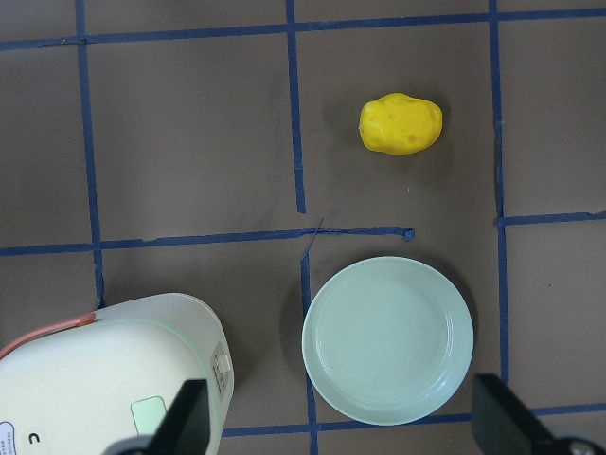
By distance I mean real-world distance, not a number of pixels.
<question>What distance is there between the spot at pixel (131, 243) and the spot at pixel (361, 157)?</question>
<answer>roughly 11.5 inches</answer>
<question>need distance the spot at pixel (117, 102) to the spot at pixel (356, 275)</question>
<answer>roughly 13.5 inches</answer>
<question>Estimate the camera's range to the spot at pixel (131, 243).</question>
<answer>roughly 20.7 inches</answer>
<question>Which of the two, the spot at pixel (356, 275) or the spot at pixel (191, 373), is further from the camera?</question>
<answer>the spot at pixel (356, 275)</answer>
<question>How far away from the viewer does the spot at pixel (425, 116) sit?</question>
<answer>roughly 18.4 inches</answer>
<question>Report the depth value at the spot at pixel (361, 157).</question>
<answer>roughly 20.5 inches</answer>
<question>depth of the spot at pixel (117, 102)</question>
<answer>roughly 20.2 inches</answer>
